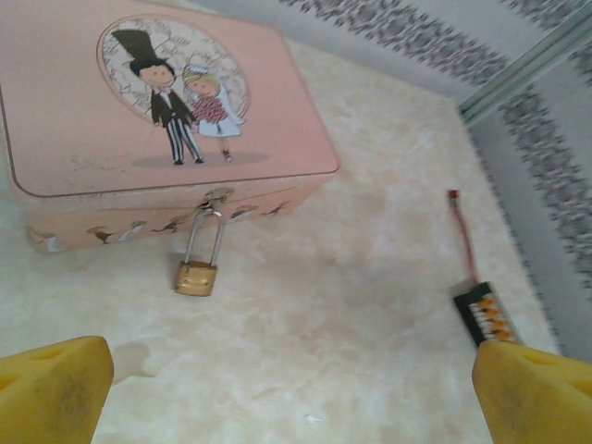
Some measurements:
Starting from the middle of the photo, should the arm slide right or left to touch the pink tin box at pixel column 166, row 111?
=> left
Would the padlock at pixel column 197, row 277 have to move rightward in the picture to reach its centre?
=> yes
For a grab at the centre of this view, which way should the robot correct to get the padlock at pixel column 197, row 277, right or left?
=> left
